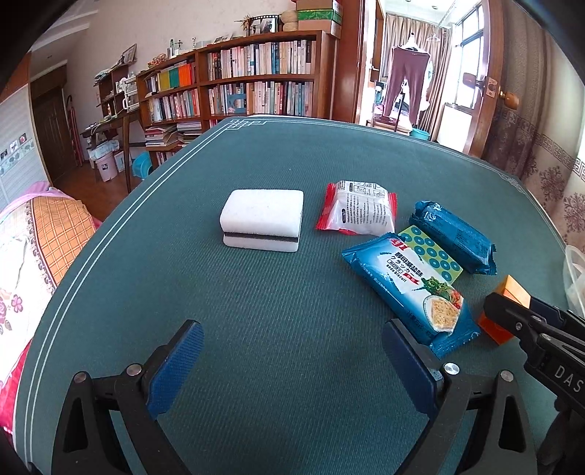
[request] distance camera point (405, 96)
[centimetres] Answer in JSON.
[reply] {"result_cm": 187.6}
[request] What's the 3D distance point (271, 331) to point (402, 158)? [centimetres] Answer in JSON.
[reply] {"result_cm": 32.2}
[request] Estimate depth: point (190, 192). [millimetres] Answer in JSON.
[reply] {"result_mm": 231}
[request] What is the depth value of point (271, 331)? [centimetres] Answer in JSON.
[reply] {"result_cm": 13.0}
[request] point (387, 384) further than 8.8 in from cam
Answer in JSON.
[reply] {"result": false}
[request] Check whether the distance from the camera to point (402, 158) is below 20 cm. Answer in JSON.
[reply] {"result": false}
